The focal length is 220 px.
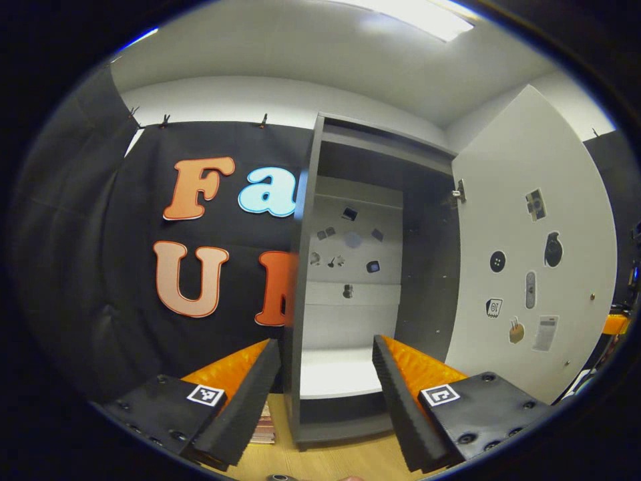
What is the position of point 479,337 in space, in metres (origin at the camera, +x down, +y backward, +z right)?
(0.216, -0.289, 0.311)

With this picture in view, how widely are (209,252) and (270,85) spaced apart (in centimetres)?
163.1

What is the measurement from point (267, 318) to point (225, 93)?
173.8cm

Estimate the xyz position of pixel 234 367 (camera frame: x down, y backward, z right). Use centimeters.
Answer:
(8.3, -9.6, -5.0)

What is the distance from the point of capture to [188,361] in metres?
0.605

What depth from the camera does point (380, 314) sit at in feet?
1.999

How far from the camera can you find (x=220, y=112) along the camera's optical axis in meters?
0.895

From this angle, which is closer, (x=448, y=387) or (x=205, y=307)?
(x=448, y=387)

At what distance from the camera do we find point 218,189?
29.00 inches

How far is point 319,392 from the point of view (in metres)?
0.307

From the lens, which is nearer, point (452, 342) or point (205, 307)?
point (452, 342)

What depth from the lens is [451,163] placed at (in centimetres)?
45.1

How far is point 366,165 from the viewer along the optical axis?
0.517m

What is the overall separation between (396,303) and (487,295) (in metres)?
0.343

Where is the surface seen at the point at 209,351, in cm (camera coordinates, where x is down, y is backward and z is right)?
(46.8, -62.0, -42.2)

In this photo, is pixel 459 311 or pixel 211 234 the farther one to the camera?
pixel 211 234

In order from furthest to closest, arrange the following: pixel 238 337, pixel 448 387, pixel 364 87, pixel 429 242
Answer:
pixel 364 87 > pixel 238 337 > pixel 429 242 > pixel 448 387

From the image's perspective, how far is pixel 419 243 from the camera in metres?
0.576

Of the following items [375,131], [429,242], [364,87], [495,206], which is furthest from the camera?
[364,87]

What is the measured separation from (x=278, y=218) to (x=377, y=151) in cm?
45.3

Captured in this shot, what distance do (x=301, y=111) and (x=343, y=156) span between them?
1193mm

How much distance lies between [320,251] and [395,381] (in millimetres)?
540

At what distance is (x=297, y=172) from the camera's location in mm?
828
